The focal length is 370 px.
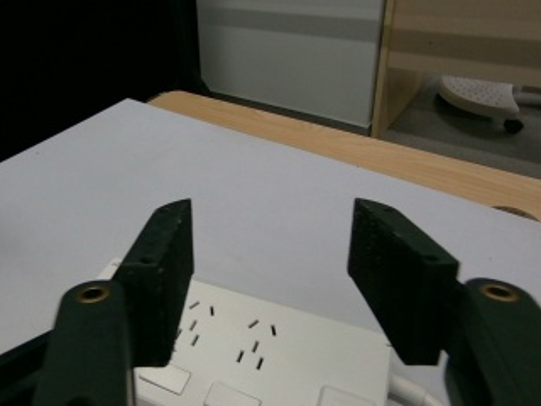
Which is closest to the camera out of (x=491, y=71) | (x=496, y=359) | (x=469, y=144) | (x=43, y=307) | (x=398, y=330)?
(x=496, y=359)

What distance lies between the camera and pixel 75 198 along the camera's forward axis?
1.291ft

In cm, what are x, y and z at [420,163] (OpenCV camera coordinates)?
(17.2, -4.6, 43.8)

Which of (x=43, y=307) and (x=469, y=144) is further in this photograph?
(x=469, y=144)

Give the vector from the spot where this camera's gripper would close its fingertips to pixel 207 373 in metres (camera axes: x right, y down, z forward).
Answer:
(-0.037, 0.093, 0.100)

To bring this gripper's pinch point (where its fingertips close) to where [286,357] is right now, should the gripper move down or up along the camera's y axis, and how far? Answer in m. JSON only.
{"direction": "down", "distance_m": 0.085}

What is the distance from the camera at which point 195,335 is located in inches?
9.11

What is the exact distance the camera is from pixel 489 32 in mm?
1193

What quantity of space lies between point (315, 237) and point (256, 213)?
0.06 meters

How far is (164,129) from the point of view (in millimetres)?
505

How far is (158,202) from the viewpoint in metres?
0.38

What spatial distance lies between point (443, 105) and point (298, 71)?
29.56 inches

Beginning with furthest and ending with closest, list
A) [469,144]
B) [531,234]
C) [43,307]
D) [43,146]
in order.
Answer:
[469,144], [43,146], [531,234], [43,307]

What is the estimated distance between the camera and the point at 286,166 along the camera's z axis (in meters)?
0.41

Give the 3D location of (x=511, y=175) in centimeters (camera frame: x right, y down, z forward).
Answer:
(25.6, -3.0, 41.2)

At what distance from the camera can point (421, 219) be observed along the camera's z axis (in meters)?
0.34

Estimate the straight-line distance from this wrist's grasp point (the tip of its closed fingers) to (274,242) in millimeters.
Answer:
215

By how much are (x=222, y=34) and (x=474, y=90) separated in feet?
3.73

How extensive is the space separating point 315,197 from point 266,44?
4.381 ft

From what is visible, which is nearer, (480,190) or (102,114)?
(480,190)

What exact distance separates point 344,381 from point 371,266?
0.461 feet

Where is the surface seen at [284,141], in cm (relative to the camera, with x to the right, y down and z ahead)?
(1.8, -8.2, 49.2)

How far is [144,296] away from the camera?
0.07m

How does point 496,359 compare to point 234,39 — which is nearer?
point 496,359

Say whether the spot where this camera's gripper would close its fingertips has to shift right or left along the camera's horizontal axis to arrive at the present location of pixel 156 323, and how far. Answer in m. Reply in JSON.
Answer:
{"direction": "left", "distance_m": 0.023}

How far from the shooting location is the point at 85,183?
1.357 ft

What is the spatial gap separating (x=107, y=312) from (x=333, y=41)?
151.1 centimetres
